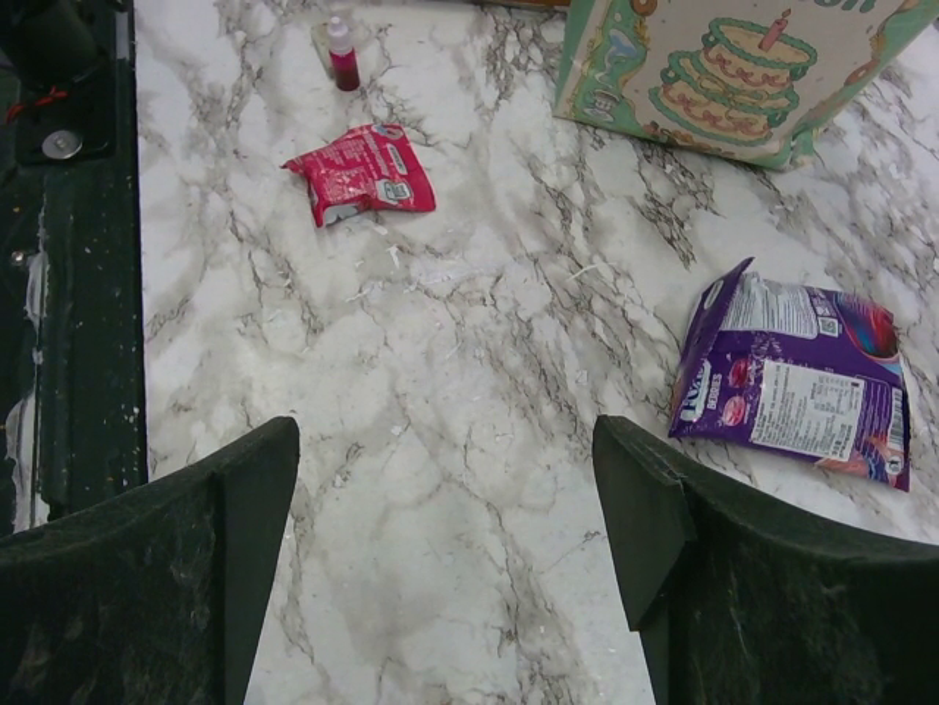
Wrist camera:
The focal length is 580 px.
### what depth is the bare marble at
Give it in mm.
381 millimetres

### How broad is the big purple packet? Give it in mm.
130 millimetres

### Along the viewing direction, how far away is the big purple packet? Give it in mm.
334 millimetres

